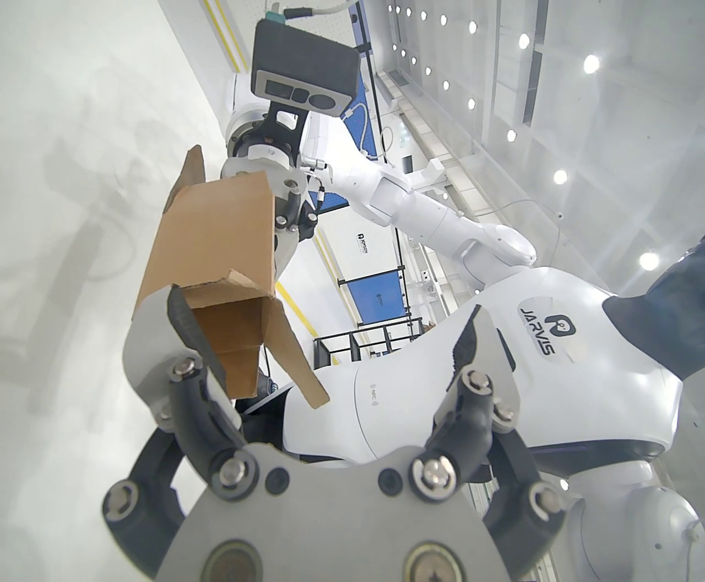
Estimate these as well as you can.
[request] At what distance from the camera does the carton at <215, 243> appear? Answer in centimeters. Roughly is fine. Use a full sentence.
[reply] From the viewpoint of this photo, the carton at <215, 243> is 15 cm away.
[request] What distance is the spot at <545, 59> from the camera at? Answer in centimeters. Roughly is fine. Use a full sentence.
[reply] Along the camera's viewing axis, the spot at <545, 59> is 301 cm out.
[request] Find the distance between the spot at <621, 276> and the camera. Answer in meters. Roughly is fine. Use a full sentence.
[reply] The depth of the spot at <621, 276> is 3.04 m.
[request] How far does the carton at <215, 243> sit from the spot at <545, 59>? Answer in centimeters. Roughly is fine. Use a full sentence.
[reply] The vector from the spot at <545, 59> to the carton at <215, 243> has a length of 492 cm.
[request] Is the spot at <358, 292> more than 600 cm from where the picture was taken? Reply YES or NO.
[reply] NO.
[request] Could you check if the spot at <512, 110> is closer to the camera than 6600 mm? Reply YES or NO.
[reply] YES.
